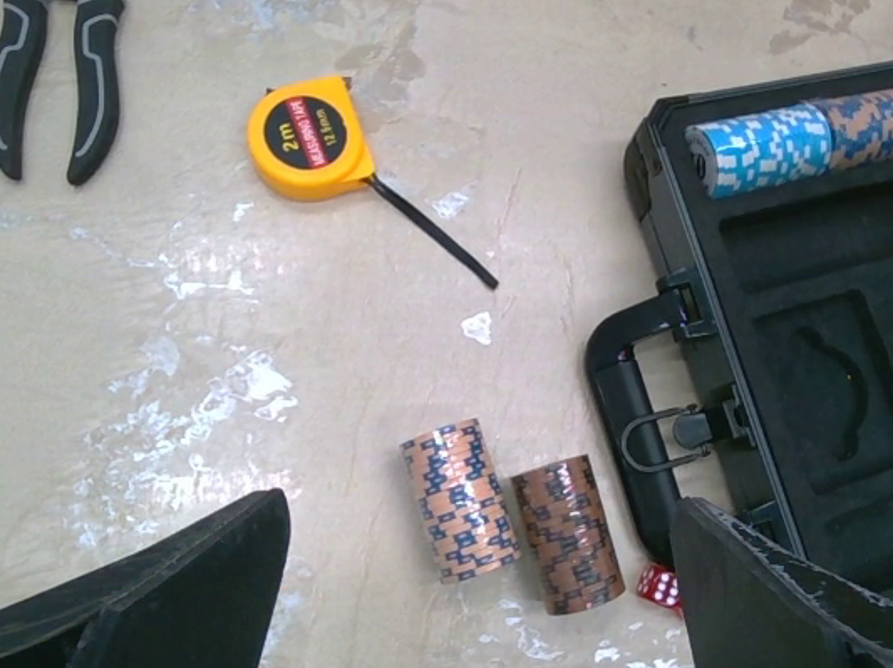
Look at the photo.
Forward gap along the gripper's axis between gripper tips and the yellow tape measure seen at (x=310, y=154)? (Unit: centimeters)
24.4 centimeters.
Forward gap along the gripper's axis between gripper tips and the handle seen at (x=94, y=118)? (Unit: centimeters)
24.9 centimeters.
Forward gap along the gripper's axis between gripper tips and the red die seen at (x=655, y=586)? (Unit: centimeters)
8.6 centimeters.
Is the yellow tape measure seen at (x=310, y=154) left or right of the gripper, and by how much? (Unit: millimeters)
Left 95 millimeters.
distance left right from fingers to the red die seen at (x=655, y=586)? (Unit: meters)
Right 0.077 meters.
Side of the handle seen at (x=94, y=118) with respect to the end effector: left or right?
Left.
